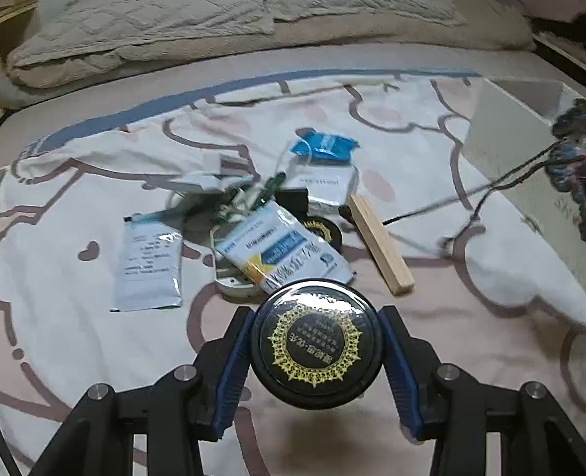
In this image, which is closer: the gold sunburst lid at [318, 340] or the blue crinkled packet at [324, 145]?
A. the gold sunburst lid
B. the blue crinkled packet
A
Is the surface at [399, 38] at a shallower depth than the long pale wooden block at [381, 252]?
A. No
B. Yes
A
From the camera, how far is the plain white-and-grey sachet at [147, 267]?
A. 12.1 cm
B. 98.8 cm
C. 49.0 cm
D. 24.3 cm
D
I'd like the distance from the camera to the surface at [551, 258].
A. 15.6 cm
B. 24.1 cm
B
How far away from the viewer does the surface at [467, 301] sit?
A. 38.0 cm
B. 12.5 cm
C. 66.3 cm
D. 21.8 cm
D
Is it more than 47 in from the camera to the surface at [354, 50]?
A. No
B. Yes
A
